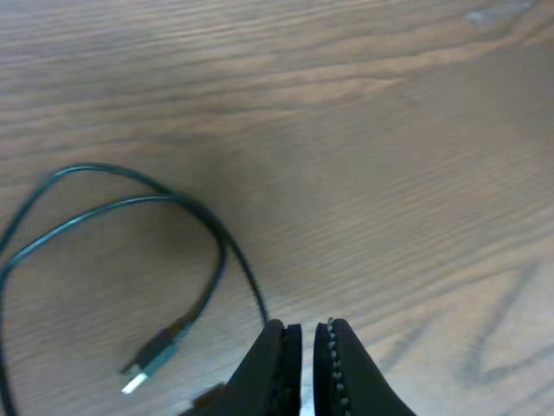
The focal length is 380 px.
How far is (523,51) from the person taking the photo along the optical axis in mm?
343

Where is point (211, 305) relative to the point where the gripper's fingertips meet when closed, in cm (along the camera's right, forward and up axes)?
(-4.8, 14.6, -2.8)

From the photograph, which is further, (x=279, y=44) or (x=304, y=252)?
(x=279, y=44)

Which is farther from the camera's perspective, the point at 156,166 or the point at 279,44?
the point at 279,44

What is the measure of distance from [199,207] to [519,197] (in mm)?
257

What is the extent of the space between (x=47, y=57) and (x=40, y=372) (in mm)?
207

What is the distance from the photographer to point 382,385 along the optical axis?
62 millimetres

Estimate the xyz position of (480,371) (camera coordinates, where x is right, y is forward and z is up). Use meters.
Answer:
(0.143, 0.250, -0.115)

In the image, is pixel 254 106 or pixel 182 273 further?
pixel 254 106

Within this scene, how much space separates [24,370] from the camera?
0.715 ft

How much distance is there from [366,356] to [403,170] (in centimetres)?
23.6

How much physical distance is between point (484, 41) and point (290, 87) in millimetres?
203

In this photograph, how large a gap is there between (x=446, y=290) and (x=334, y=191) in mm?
109

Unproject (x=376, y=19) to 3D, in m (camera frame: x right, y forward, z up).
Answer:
(0.090, 0.328, 0.169)

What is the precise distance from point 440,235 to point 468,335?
0.244 feet

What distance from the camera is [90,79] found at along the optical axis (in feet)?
0.90

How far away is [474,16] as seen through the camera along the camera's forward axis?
34.7 centimetres

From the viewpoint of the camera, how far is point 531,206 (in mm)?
294

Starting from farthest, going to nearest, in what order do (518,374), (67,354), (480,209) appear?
(480,209), (518,374), (67,354)

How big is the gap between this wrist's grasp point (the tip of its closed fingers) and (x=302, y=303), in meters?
0.16

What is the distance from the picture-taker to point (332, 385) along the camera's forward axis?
7.2 cm

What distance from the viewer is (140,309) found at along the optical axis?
9.24 inches

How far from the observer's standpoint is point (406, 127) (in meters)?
0.30

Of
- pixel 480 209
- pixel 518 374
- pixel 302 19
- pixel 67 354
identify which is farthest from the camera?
pixel 302 19

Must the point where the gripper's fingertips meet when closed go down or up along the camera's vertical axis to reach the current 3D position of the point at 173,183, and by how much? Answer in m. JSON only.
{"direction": "up", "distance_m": 0.051}

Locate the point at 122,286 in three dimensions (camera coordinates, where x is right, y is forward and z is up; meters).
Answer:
(-0.094, 0.237, -0.048)

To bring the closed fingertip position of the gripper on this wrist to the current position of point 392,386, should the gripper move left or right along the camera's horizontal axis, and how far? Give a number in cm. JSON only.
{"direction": "right", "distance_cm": 6.9}
